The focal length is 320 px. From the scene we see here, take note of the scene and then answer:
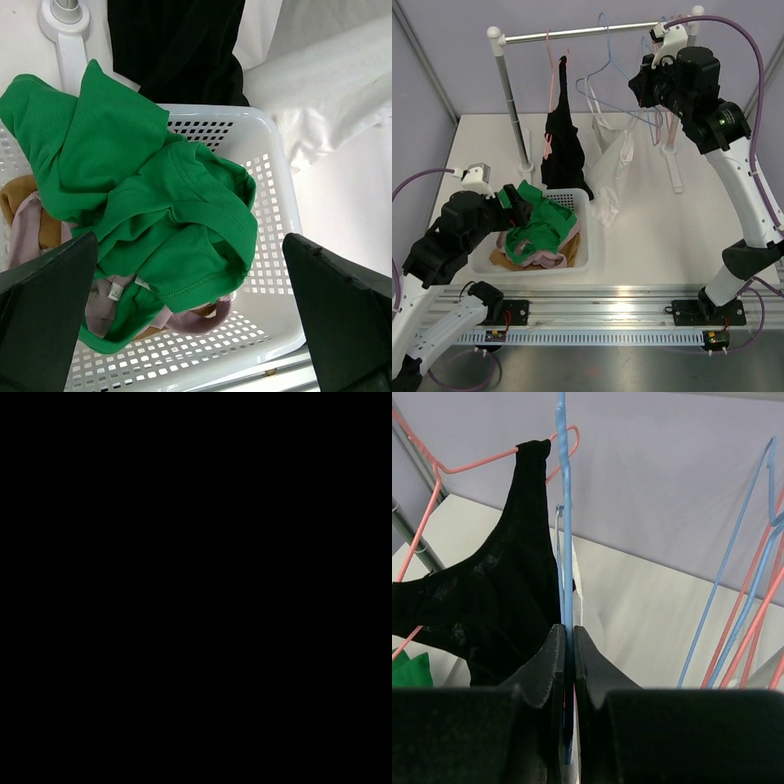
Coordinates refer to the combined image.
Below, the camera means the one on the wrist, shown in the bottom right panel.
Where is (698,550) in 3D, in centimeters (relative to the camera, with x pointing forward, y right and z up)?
(62.9, 21.4, 7.2)

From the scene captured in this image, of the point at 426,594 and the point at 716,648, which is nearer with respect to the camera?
the point at 426,594

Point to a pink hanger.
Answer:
(420, 529)

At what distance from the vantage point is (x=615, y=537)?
71.2 cm

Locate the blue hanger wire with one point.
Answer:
(568, 597)

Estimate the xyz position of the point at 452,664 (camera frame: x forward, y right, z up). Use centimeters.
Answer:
(61.0, -26.6, -14.9)

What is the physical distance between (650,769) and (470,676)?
579mm

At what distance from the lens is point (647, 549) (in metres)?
0.697

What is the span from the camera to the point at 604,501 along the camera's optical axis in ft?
2.073

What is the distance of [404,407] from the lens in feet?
2.187

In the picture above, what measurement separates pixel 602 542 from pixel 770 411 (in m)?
0.418

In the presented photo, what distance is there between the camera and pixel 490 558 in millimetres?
379

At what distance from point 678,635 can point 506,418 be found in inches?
20.33

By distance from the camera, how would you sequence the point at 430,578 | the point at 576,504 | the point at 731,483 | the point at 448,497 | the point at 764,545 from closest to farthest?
the point at 430,578 < the point at 731,483 < the point at 764,545 < the point at 576,504 < the point at 448,497

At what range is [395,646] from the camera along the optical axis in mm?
649

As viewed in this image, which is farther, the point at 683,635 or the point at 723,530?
the point at 683,635

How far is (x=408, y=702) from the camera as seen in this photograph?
32 millimetres

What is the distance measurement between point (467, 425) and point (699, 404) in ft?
1.469

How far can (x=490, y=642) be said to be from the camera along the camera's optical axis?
0.451m
